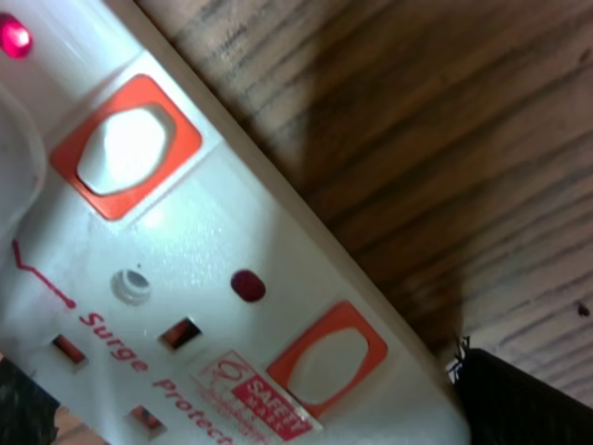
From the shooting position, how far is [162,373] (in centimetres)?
7.9

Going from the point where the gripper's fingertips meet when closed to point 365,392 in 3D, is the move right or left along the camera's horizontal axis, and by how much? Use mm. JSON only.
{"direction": "right", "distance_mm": 22}

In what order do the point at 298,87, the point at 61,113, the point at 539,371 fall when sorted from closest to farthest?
the point at 61,113, the point at 298,87, the point at 539,371

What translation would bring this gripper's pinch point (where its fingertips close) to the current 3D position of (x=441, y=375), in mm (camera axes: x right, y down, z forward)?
(42, 1, 2)

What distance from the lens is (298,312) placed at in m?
0.076

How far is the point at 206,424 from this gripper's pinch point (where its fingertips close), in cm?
1.8

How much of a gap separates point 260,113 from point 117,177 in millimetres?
33

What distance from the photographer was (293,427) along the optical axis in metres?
0.082

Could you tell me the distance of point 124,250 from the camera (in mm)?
69

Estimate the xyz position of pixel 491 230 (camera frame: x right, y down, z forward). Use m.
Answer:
(0.044, 0.002, 0.094)

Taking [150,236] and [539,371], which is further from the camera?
[539,371]

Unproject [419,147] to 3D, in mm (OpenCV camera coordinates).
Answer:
(26, -16, 87)

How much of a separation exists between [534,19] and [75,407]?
0.399ft

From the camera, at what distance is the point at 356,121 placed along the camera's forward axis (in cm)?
8.5

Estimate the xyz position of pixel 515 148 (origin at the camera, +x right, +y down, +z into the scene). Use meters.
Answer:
(0.046, -0.015, 0.087)

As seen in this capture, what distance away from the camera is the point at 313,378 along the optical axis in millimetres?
79

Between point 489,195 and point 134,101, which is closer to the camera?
point 134,101

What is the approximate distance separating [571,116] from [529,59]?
15mm

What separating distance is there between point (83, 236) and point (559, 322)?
110 millimetres

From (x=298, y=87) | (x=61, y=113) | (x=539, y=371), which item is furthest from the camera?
(x=539, y=371)

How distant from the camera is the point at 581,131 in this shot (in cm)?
8.6

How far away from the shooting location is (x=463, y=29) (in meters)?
0.079

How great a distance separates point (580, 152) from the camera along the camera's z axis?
87mm

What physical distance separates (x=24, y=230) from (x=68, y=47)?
0.106 feet
